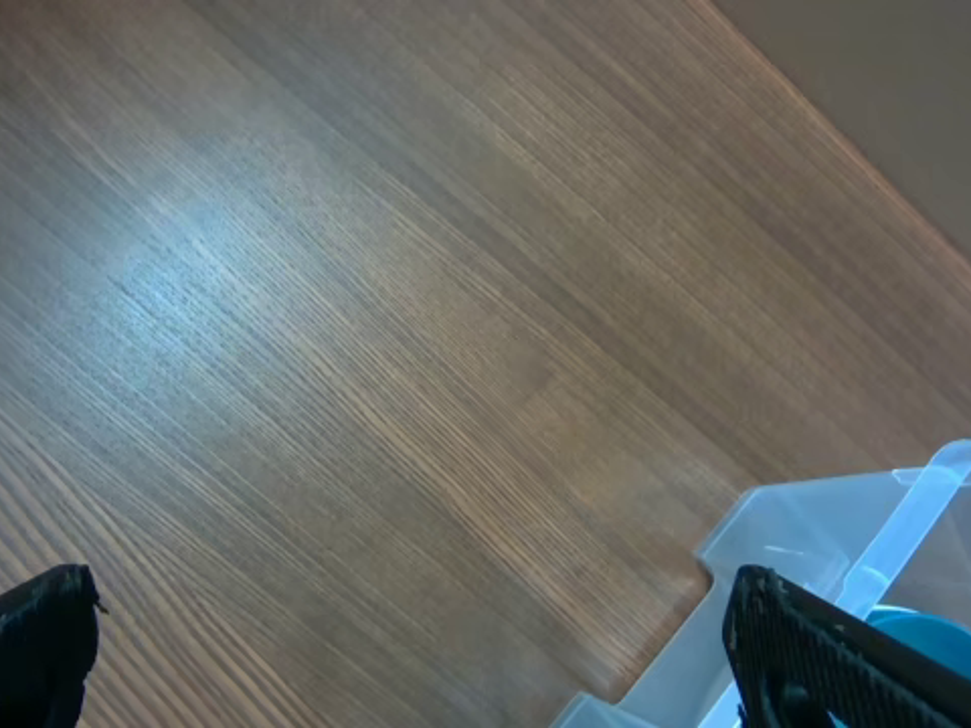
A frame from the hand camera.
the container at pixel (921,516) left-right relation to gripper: right
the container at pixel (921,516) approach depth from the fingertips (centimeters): 14
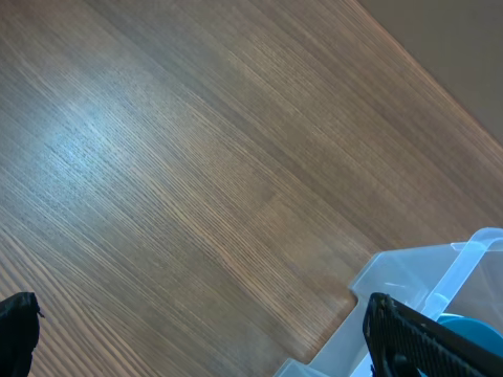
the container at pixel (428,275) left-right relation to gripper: right
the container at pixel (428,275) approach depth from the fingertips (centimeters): 16
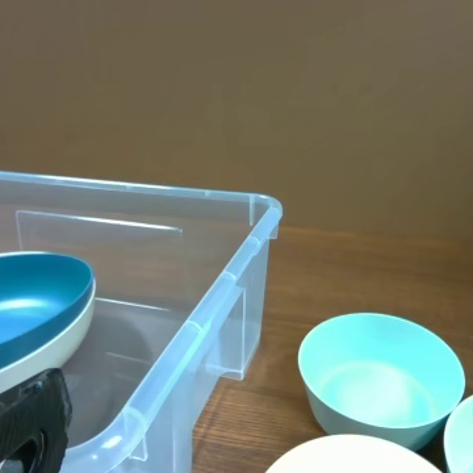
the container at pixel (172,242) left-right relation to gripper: left
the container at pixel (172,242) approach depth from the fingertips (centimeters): 29
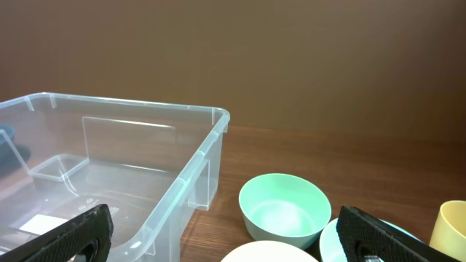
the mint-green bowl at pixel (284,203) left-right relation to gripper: right
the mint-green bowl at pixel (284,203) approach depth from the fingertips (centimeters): 21
